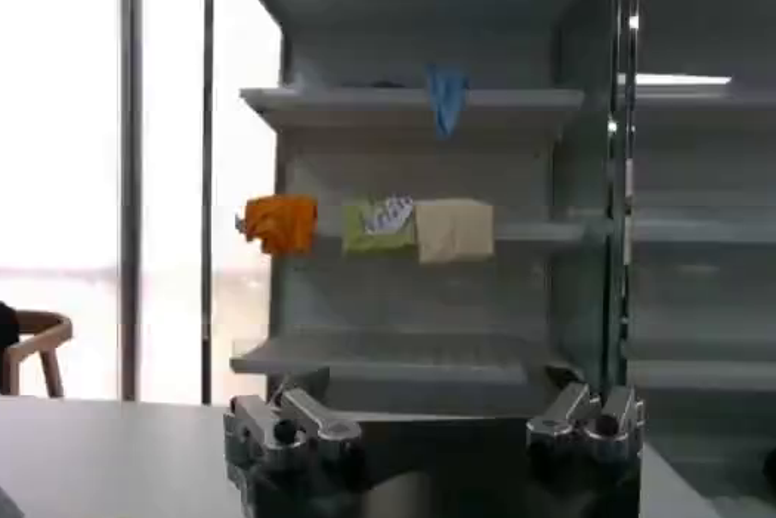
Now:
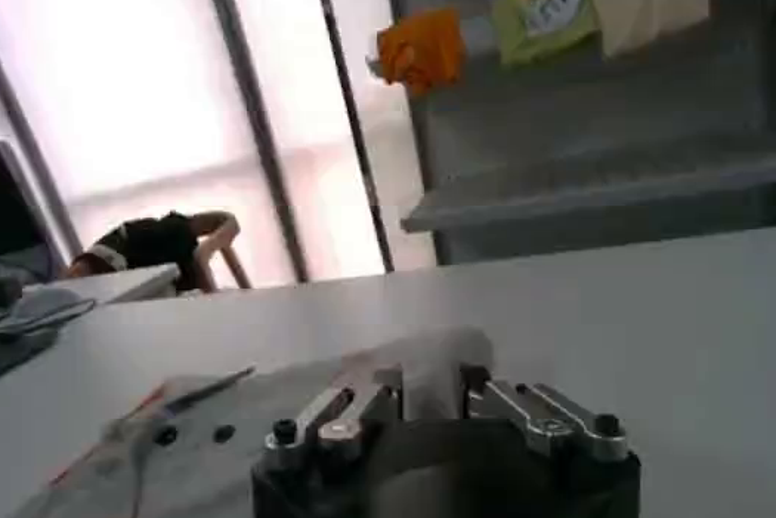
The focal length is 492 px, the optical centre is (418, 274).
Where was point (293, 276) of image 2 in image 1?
[120, 391]
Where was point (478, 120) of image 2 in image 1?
[328, 285]
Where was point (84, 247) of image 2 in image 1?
out of view
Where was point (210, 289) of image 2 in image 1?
[10, 392]
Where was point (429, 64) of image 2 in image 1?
[284, 234]
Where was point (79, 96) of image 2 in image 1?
out of view
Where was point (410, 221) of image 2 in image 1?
[240, 361]
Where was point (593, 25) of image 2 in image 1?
[412, 239]
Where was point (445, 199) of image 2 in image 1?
[282, 347]
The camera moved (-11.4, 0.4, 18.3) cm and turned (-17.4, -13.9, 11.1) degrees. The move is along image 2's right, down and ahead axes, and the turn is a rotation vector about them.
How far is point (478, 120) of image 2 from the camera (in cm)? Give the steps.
In image 1: (328, 285)
Lens distortion: small
With the camera's turn undone = (328, 285) rotated by (17.4, 13.9, -11.1) degrees = (436, 139)
Shift in x = 436 - 478 = -42 px
Pixels from centre = 436 - 418 = 18 px
Depth = (focal length · move right - pixels from centre · move ahead) / shift = (492 · (-11.4) - 18 · 18.3) / (-42) = (-5608.8 - 329.4) / (-42) = -5938.2 / (-42) = 141.4 cm
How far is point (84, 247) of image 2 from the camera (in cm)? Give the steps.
In image 1: out of view, so can't triangulate
Depth ≈ 238.1 cm
